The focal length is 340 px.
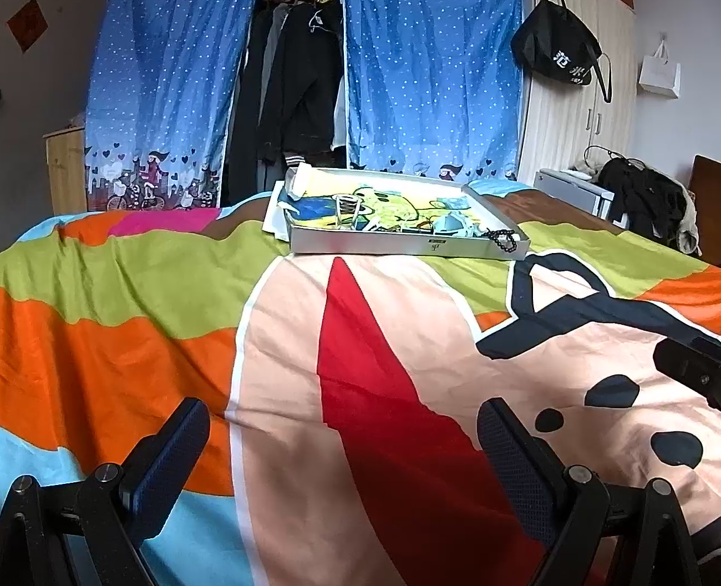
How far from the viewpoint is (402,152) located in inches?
43.88

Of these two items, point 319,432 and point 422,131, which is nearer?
point 319,432

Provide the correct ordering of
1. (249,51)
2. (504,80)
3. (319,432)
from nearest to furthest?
(319,432) < (249,51) < (504,80)

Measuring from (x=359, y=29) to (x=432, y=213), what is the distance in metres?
0.79

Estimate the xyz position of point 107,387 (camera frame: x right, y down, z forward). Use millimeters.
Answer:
(-218, 80, 226)

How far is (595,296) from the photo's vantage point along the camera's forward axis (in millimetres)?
432

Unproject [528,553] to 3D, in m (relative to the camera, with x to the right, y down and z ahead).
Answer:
(0.108, 0.158, 0.145)

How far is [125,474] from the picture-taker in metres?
0.06

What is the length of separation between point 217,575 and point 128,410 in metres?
0.14

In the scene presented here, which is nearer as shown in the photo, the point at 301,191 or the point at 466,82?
the point at 301,191

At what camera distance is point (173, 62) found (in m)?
0.82

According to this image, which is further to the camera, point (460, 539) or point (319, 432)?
point (319, 432)

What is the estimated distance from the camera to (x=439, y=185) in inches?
25.04

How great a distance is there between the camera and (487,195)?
0.70m

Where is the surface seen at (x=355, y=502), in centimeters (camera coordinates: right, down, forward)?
(-0.1, 13.0, 18.3)

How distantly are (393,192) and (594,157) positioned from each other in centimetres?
111.0

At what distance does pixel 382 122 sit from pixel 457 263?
0.80 metres

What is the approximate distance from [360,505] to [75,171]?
65.74 inches

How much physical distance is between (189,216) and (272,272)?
342 millimetres

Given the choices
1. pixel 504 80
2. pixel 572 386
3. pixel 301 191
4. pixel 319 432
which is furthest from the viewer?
pixel 504 80

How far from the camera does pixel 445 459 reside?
0.23 meters

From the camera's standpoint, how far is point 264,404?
0.27 metres

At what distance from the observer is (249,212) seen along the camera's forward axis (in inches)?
21.27
